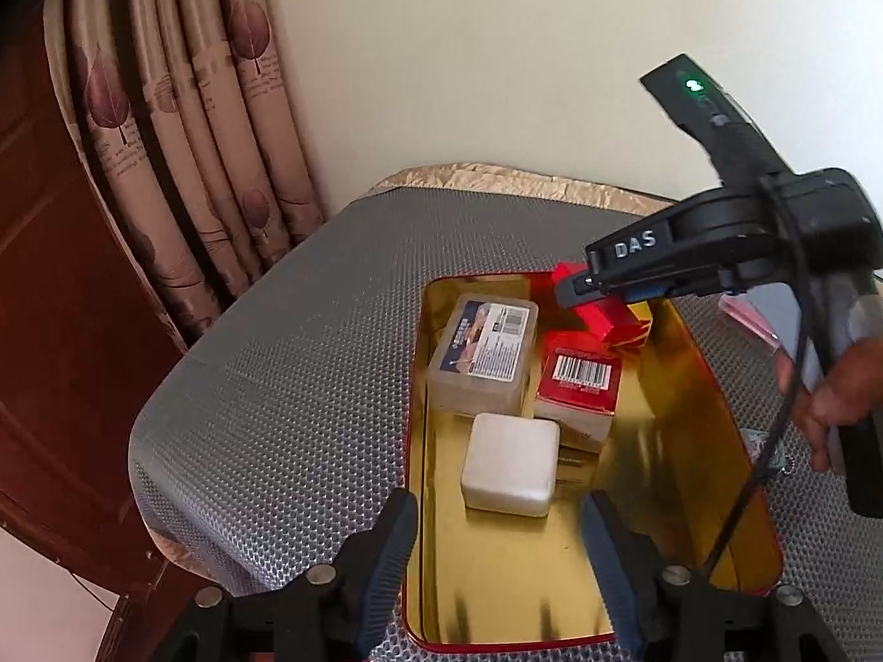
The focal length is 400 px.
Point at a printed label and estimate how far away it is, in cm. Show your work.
Pixel: (489, 336)
Edges: (455, 332), (520, 347)
Span in the image = √((520 − 455)² + (347 − 332)²) = 67 px
Real span ≈ 4.7 cm
Distance = focal length × real span / span in the image = 400 × 4.7 / 67 = 28.1 cm
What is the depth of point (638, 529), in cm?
22.2
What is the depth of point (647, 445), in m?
0.258
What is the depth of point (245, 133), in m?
0.525
